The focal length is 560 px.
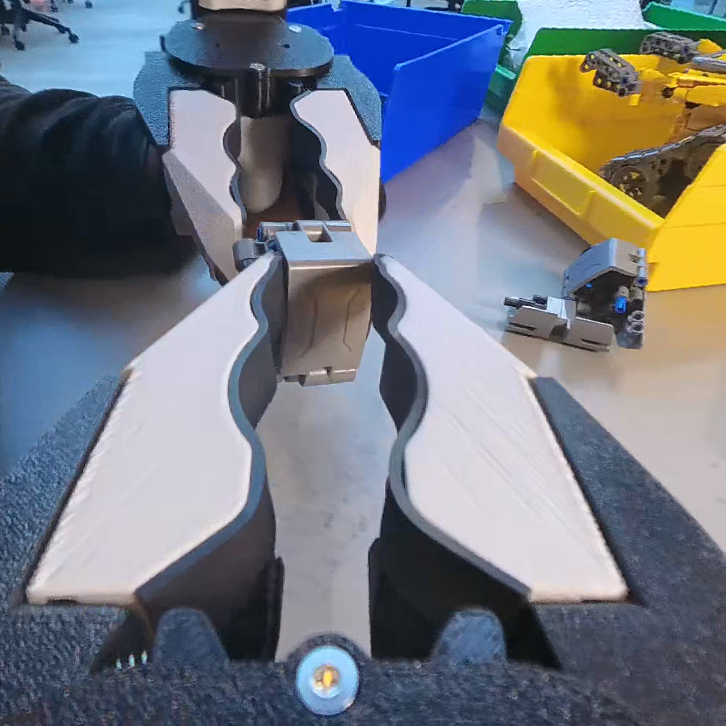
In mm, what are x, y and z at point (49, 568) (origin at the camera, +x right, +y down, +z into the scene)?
(-37, 23, 65)

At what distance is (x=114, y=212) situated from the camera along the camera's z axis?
32.1cm

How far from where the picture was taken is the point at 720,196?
320 millimetres

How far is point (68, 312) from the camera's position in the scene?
316mm

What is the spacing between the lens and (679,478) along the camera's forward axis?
0.257 m

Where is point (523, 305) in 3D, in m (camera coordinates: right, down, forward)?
(0.092, -0.037, 0.333)

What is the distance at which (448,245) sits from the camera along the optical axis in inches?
15.98

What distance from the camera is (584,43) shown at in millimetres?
579

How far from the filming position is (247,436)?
8.3 centimetres

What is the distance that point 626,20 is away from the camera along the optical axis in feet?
2.111

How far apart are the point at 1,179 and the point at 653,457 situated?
14.70 inches

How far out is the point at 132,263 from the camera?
0.348 metres

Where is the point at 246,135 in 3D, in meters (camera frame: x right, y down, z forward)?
(-0.052, -0.101, 0.235)
